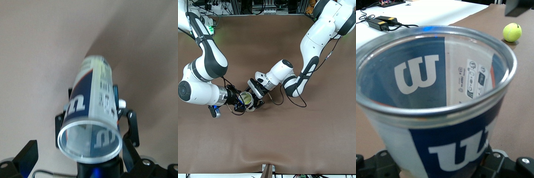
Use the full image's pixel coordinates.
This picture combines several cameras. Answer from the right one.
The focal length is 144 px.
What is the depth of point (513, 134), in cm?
26.5
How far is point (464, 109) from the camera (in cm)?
6.2
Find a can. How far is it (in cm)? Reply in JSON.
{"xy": [430, 93], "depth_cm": 15.6}
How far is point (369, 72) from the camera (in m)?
0.103
